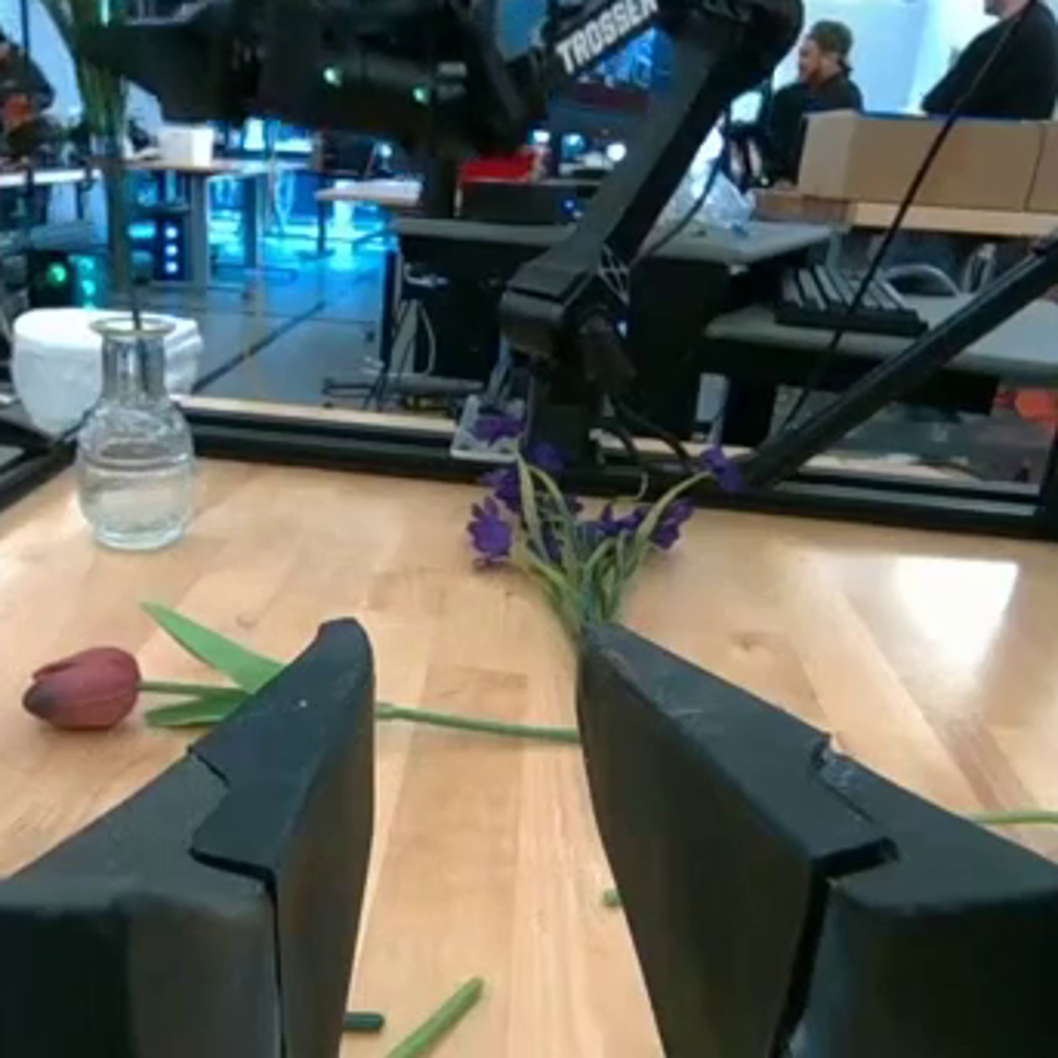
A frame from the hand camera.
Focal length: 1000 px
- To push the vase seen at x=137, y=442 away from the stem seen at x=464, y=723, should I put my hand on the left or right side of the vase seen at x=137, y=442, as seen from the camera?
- Right.
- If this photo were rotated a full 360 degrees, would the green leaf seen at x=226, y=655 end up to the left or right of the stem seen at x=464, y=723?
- Left.
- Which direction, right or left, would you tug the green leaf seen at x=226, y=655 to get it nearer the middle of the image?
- Right.
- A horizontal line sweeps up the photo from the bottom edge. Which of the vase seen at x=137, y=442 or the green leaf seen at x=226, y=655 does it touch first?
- The green leaf.
